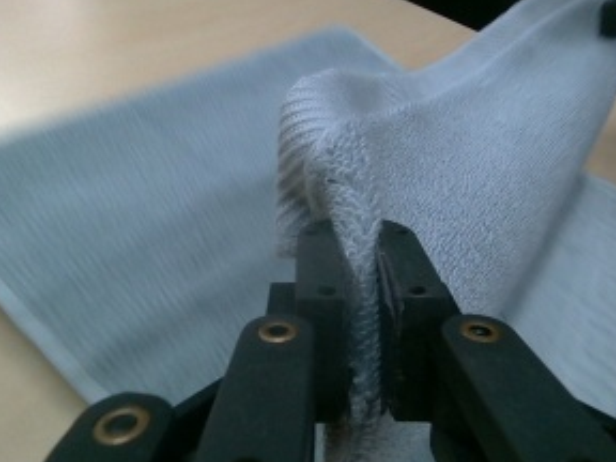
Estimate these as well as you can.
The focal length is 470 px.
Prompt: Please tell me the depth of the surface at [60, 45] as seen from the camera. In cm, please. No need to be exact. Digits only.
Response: 36

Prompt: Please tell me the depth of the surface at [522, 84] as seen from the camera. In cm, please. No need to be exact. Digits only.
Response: 22

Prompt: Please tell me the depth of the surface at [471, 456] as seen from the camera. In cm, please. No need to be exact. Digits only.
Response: 6

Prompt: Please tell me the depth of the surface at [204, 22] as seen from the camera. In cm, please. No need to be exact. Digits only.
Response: 44

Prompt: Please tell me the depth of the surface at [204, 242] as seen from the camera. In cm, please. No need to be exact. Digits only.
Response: 25

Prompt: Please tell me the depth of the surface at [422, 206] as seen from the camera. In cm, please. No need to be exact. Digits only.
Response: 15

